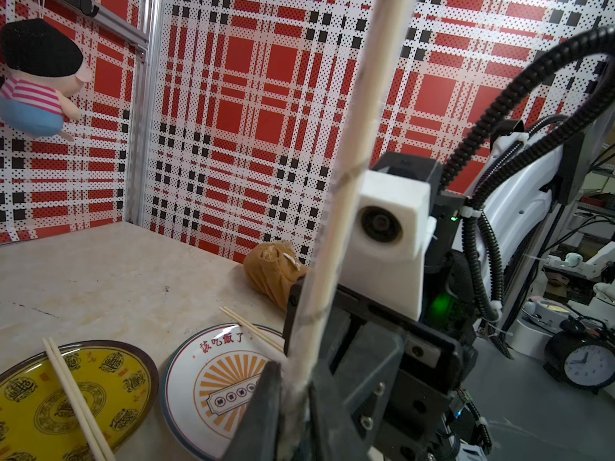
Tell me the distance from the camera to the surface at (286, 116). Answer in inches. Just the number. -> 25.5
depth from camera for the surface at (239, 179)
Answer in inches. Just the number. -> 27.5
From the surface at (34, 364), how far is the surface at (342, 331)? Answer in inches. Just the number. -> 13.7
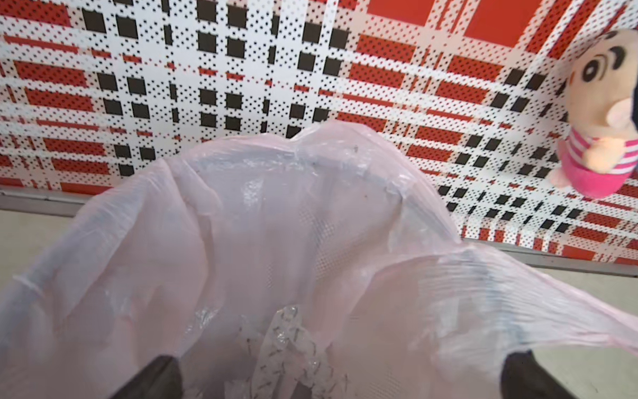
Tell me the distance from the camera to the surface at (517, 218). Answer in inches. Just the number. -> 24.2
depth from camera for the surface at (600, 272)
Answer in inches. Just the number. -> 25.0
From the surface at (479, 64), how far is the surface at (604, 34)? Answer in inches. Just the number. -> 5.6
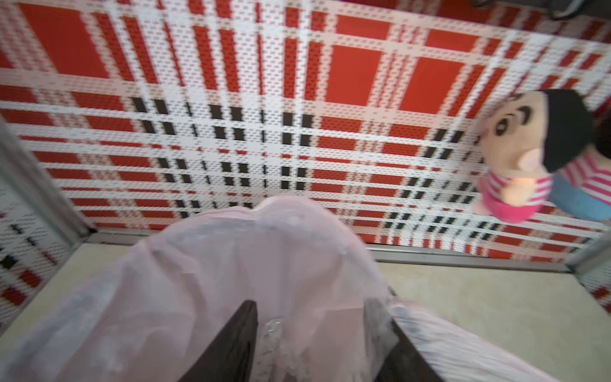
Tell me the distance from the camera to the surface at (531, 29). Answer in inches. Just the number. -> 10.4
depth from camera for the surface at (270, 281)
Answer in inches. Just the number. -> 8.9
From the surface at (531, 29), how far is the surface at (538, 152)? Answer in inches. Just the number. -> 5.8
